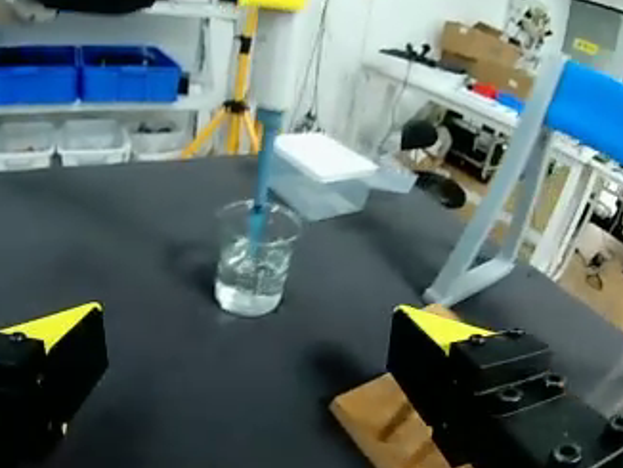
camera depth of point (302, 90): 8.4ft
point (564, 174) distance to camera: 13.3ft
point (415, 232) camera range: 1.8ft
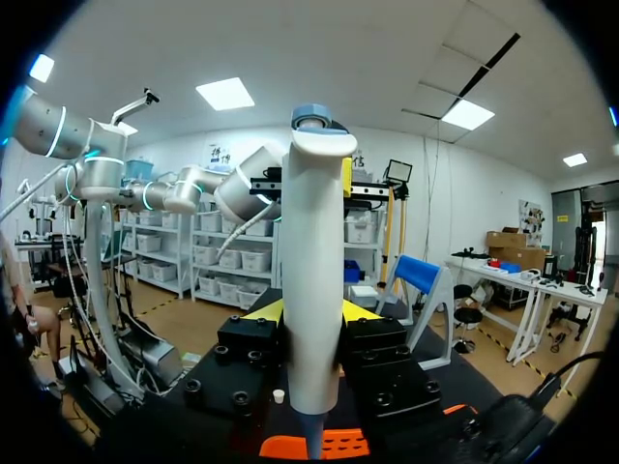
camera depth of point (313, 314): 0.3ft
point (396, 133) distance to camera: 8.9ft
point (235, 88) camera range: 6.0ft
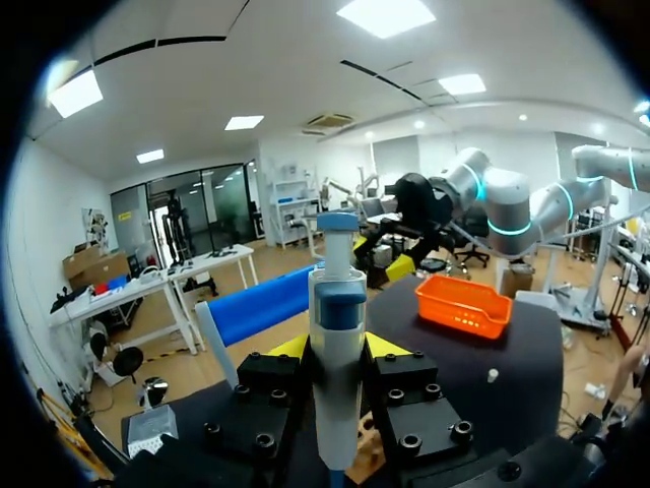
camera depth of point (338, 166): 18.2ft
point (369, 280) distance to camera: 8.5ft
point (249, 106) camera range: 8.0ft
